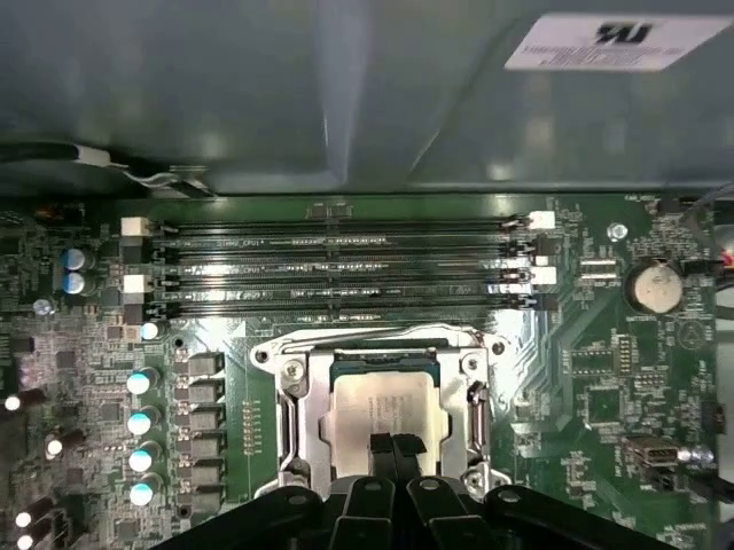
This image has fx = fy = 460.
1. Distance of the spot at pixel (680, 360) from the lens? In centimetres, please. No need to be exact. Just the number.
19
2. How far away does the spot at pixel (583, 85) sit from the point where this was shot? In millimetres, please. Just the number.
89
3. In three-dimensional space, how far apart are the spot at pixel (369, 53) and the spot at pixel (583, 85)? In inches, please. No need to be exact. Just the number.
2
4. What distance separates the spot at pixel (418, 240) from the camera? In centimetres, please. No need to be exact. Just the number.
18
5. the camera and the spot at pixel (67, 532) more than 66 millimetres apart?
yep
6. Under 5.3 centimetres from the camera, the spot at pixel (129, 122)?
nope
